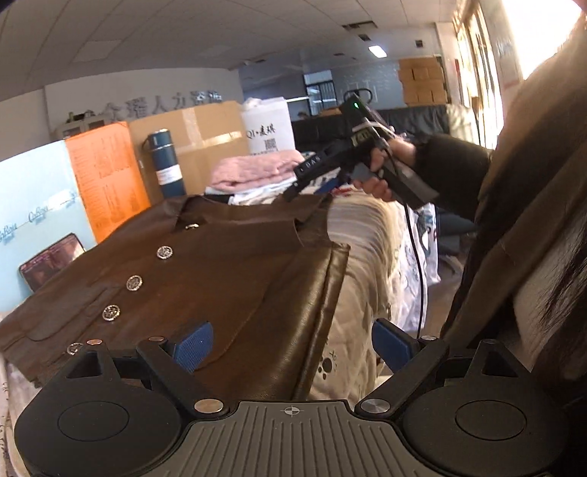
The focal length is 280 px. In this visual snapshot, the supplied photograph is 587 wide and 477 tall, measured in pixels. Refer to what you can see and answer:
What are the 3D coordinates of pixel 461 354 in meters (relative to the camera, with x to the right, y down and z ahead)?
(0.059, 0.040, 0.081)

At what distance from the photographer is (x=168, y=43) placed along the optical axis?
3.136 meters

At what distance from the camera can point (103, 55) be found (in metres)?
2.585

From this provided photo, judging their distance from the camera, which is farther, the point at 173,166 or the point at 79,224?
the point at 173,166

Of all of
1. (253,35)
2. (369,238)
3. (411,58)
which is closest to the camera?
(369,238)

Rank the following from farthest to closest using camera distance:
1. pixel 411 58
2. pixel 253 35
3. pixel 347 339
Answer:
pixel 253 35
pixel 411 58
pixel 347 339

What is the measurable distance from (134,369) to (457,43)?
544.1 centimetres

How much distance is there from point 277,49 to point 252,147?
505.9cm

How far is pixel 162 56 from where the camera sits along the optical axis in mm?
3562

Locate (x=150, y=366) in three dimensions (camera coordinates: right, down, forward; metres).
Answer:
(-0.045, 0.039, 0.073)

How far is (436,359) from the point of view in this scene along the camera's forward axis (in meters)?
0.077

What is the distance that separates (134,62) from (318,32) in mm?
3137

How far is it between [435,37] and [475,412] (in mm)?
5868

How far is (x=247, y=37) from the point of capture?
377.3cm

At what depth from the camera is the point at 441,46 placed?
138.39 inches

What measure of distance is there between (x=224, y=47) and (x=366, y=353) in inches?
207.99

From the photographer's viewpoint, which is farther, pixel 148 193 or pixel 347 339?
pixel 148 193

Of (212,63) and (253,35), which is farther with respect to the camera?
(212,63)

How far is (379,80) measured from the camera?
4986 mm

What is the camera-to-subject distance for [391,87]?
4936 millimetres

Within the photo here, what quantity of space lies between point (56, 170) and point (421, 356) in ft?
2.242

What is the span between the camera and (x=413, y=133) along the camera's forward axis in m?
1.647

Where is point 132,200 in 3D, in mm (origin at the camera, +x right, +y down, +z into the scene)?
(-428, -106, 666)
